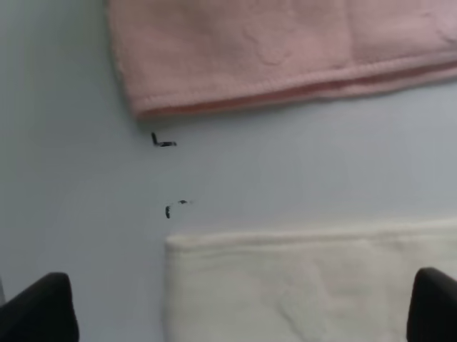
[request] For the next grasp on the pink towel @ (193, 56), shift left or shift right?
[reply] Relative to the gripper, the pink towel is on the left.
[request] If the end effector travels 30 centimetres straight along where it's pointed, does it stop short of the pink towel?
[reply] No.
